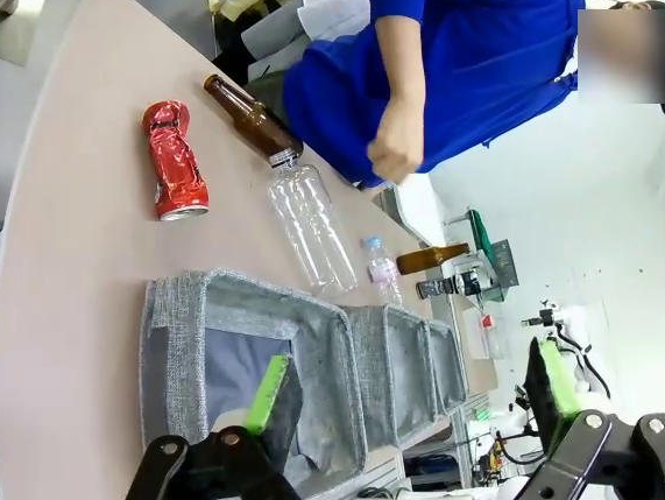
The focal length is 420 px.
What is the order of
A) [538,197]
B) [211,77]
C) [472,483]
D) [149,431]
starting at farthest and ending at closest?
1. [538,197]
2. [472,483]
3. [211,77]
4. [149,431]

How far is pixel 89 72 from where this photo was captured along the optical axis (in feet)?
1.169

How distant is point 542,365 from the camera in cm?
12.8

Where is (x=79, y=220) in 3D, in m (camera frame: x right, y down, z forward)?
(-0.221, -0.025, 0.324)

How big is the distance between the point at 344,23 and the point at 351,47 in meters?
0.476

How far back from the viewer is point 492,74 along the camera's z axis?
732 mm

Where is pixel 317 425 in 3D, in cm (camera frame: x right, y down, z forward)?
(-2.1, 23.4, 53.1)

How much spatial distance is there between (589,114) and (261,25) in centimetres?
220.5

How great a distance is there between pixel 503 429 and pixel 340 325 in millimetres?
1760

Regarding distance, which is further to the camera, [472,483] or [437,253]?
[472,483]

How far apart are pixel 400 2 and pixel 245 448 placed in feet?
2.074

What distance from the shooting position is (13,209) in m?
0.265

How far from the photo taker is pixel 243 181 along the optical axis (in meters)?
0.572

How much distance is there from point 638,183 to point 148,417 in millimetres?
4115

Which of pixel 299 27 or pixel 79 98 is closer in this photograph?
pixel 79 98

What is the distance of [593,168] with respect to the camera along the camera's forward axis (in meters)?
2.929

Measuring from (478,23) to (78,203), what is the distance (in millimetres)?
715

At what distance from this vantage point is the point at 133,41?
0.423 meters

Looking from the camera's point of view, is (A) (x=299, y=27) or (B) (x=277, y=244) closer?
(B) (x=277, y=244)

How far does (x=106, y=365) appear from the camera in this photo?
31.3cm

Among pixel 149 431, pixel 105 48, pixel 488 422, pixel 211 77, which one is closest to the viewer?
pixel 149 431

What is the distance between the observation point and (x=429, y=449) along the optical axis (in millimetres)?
1974

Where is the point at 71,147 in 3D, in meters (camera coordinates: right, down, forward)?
(-0.238, -0.093, 0.327)
